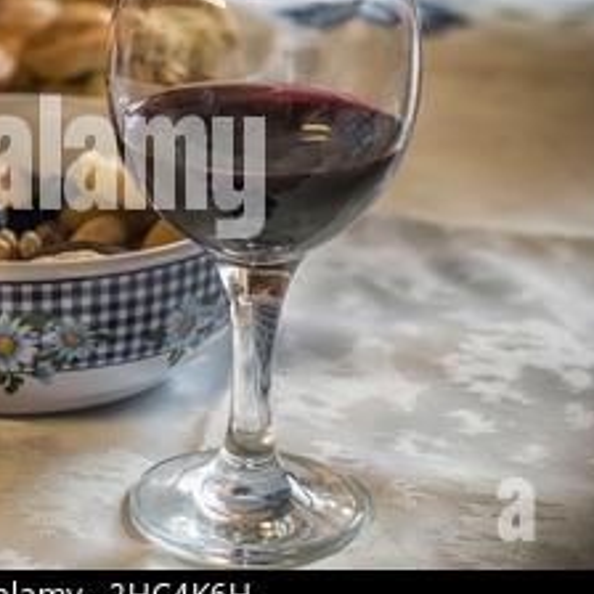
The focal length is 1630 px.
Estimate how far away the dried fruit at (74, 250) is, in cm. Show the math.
Opposite edges: (40, 252), (124, 251)
Real size ~ 3.6 cm
Size in pixels = sqrt((124 - 40)**2 + (252 - 251)**2) = 84 px
Depth = focal length * real size / size in pixels = 1630 * 3.6 / 84 = 69.9 cm
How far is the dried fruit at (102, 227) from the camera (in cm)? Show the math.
Opposite edges: (70, 236), (127, 236)
Real size ~ 2.5 cm
Size in pixels = 127 - 70 = 57 px
Depth = focal length * real size / size in pixels = 1630 * 2.5 / 57 = 71.5 cm
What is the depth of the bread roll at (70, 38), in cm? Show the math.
Opposite edges: (18, 54), (107, 54)
Real size ~ 5.6 cm
Size in pixels = 107 - 18 = 89 px
Depth = focal length * real size / size in pixels = 1630 * 5.6 / 89 = 102.6 cm
